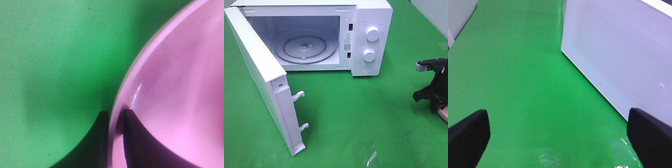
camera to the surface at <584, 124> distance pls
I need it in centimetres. The depth is 41.5cm.
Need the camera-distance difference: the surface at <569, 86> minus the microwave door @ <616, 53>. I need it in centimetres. Looks like 10.1cm.
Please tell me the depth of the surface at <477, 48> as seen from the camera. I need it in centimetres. Approximately 53.0cm.
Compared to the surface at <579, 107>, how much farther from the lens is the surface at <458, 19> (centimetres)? 12.5cm more distance.
